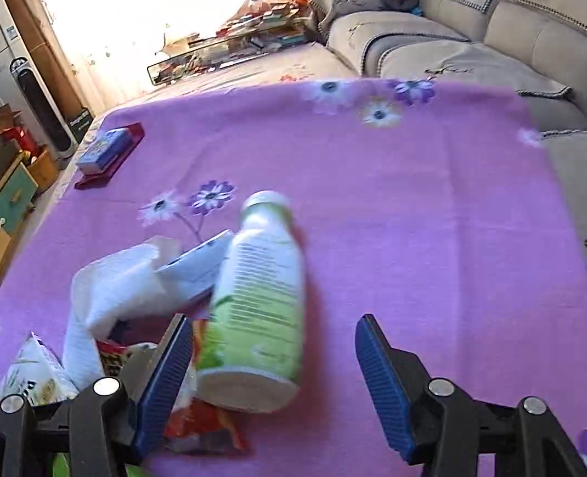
Pixel (261, 475) and pixel (43, 258): distance?
1: 193 mm
2: 335 mm
=> 2
how far away is pixel (261, 475) from the camera in this shot
1: 92 mm
2: 55 mm
3: 33 mm
4: 154 mm
=> 4
Tell me how far it is between pixel (506, 399) and pixel (344, 169).
1: 399 mm
2: 139 mm
3: 82 mm
4: 235 mm
=> 4
How far does pixel (306, 275) sit from pixel (294, 161)?
1: 138 mm
2: 270 mm
3: 528 mm
4: 71 mm
=> 1
